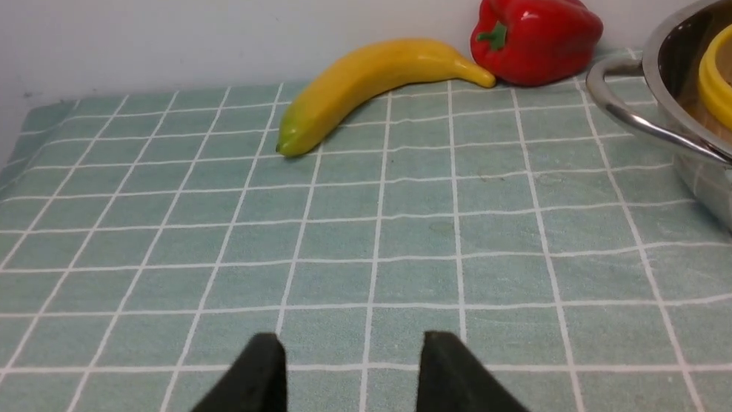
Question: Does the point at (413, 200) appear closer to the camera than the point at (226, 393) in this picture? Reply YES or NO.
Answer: NO.

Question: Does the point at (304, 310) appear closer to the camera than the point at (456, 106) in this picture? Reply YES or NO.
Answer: YES.

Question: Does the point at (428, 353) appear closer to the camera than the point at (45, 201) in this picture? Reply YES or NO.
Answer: YES.

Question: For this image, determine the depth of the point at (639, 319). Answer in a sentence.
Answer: From the viewpoint of this photo, the point at (639, 319) is 12.4 inches away.

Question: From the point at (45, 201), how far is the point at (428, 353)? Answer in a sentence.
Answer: The distance from the point at (45, 201) to the point at (428, 353) is 16.1 inches.

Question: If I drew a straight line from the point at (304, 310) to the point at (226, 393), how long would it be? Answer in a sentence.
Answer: The point at (304, 310) and the point at (226, 393) are 9.9 inches apart.

